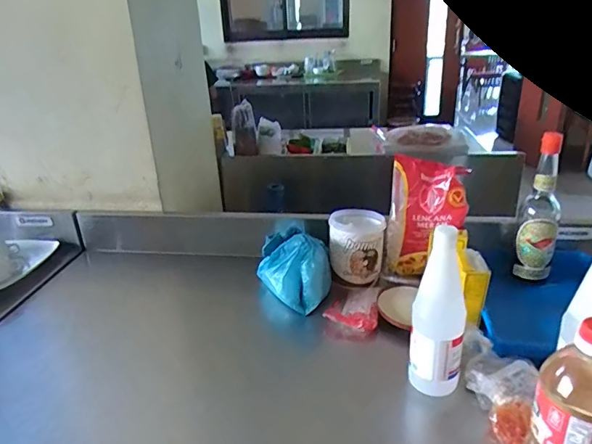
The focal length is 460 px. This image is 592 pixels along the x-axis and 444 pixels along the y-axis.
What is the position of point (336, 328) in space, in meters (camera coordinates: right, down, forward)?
(0.074, 0.195, 0.844)

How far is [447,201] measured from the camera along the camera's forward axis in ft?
3.056

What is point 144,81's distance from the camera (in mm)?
983

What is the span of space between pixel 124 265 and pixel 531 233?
864 mm

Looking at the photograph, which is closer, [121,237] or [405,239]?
[405,239]

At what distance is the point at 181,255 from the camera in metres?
1.051

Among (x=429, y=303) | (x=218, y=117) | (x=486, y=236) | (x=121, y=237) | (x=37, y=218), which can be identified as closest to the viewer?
(x=429, y=303)

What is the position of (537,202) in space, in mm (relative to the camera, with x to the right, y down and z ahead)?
(453, -36, 862)

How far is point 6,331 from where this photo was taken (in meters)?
0.854

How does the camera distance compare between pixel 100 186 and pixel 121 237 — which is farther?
pixel 121 237

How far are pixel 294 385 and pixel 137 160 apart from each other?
1.930 feet

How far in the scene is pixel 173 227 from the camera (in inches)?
51.61

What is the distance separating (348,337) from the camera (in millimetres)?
824

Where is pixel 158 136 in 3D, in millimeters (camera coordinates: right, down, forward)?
(-311, -193, 1040)

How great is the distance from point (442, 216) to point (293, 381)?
17.26 inches

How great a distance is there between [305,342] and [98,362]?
37.1 cm

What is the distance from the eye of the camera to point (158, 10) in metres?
1.011

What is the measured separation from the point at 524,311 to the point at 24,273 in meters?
1.057

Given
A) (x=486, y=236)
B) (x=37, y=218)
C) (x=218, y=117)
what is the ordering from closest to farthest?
(x=486, y=236) → (x=37, y=218) → (x=218, y=117)

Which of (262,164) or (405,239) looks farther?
(262,164)

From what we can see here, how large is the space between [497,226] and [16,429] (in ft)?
3.124

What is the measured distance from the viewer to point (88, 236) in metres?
1.117

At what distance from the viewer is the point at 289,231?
35.83 inches
